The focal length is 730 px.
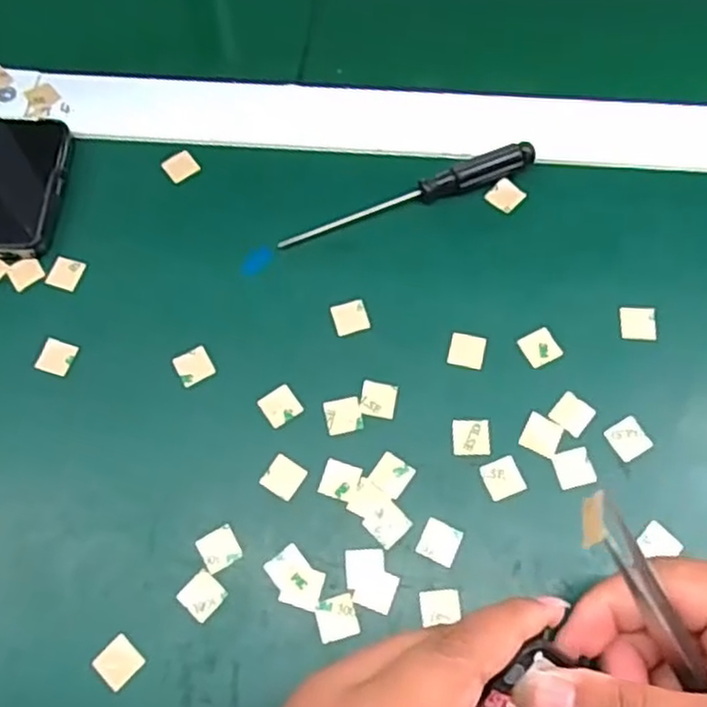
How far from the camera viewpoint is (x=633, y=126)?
386 millimetres

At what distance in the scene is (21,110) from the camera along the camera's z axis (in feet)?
1.288

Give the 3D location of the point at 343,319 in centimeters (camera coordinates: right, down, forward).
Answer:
(-0.4, -1.6, 34.1)

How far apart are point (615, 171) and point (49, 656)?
0.338 meters

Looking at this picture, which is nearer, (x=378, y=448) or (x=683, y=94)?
(x=378, y=448)

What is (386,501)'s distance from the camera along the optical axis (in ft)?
1.009

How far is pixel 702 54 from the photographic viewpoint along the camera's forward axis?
401 mm

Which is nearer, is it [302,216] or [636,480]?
[636,480]

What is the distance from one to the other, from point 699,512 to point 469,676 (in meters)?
0.140

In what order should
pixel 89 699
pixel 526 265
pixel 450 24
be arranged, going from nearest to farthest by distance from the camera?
1. pixel 89 699
2. pixel 526 265
3. pixel 450 24

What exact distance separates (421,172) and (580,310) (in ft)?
0.337

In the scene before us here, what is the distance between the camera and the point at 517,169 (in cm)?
36.6

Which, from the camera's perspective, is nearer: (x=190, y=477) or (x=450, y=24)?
(x=190, y=477)

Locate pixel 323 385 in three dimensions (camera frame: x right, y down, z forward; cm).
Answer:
(-1.3, 1.4, 32.7)

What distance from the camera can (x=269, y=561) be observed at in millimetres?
300

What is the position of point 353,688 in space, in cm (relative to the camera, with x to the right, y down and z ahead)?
(0.0, 10.1, 22.0)

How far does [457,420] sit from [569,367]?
0.057 m

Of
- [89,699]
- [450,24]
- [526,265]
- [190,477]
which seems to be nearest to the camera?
[89,699]

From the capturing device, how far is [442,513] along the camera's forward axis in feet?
1.000

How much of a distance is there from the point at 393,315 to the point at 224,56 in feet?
2.312

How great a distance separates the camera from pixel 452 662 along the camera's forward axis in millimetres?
222

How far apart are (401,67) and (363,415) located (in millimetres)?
197

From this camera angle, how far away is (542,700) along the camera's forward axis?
9.36 inches
